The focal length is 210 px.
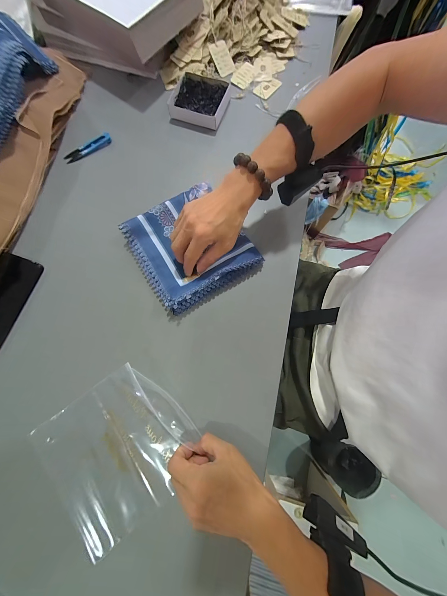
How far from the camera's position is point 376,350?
0.303m

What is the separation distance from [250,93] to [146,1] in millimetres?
329

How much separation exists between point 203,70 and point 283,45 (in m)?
0.196

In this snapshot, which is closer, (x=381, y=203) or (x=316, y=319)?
(x=316, y=319)

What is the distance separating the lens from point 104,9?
51.2cm

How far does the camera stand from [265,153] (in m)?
0.297

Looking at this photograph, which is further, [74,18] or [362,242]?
[362,242]

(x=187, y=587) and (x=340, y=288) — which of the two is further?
(x=340, y=288)

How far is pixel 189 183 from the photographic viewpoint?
1.627 feet

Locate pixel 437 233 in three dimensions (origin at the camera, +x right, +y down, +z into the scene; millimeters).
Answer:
(225, -68, 226)

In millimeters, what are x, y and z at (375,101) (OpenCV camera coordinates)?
(187, -242, 264)

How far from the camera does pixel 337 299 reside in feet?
1.464

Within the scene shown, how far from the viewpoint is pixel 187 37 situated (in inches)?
18.47

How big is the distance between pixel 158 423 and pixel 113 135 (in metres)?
0.564

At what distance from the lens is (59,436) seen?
12.69 inches

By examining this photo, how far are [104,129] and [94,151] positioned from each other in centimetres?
6.6

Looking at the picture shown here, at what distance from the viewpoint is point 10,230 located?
0.390m

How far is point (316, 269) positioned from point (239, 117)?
0.395 meters

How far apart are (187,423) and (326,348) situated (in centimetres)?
28.0

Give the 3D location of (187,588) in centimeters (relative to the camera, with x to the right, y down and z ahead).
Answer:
(-5.0, 40.5, 29.9)

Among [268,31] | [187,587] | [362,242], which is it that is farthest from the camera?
[362,242]

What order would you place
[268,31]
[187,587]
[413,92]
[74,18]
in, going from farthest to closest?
[268,31] → [74,18] → [187,587] → [413,92]

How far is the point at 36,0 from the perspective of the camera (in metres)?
0.453
